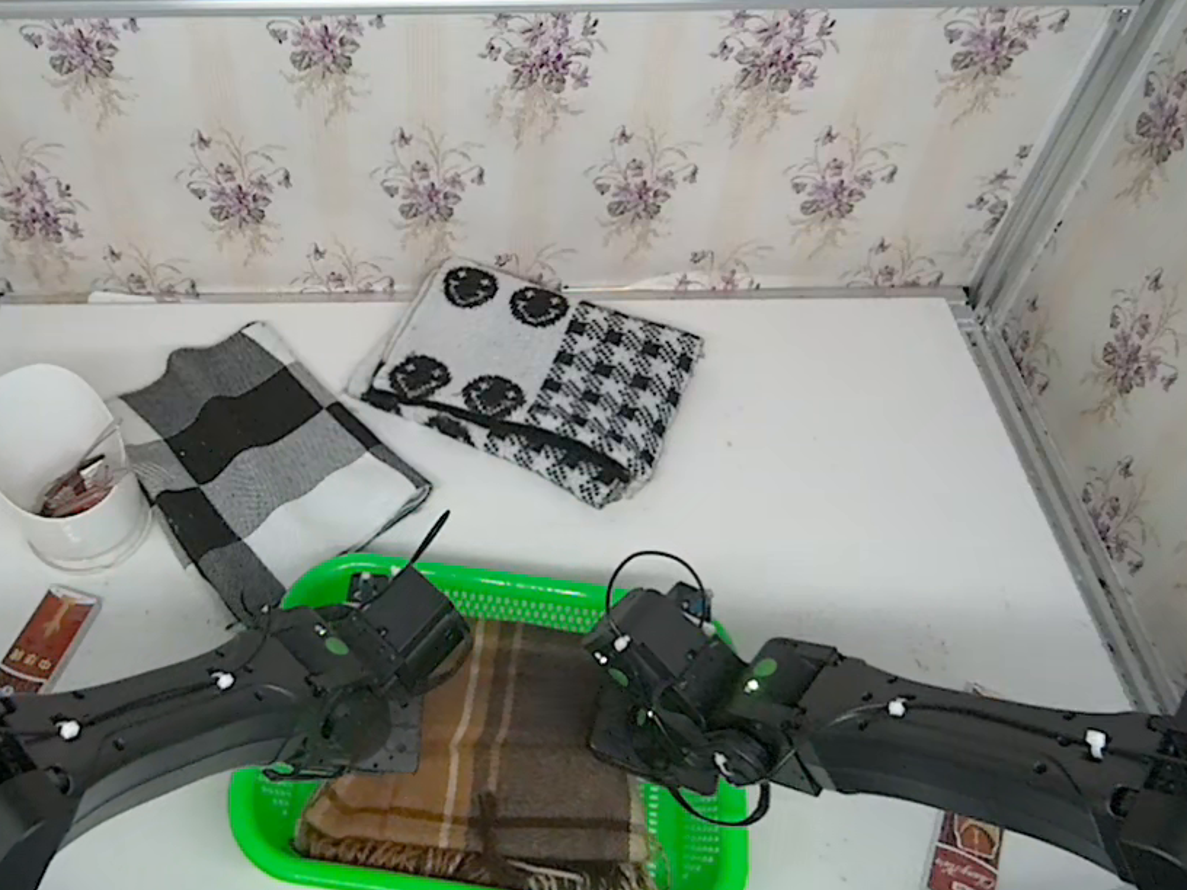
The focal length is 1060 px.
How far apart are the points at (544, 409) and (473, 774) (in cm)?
37.2
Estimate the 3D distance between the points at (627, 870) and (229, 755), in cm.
38.3
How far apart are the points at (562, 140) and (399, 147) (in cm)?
17.3
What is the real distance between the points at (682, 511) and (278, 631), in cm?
53.5
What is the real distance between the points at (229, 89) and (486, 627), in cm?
58.7
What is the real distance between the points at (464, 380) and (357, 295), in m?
0.24
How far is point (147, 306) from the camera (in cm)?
125.2
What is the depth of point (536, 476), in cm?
106.6
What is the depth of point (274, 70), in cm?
105.8
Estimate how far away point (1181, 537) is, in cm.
97.3
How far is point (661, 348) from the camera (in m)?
1.13
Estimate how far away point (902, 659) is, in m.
0.95
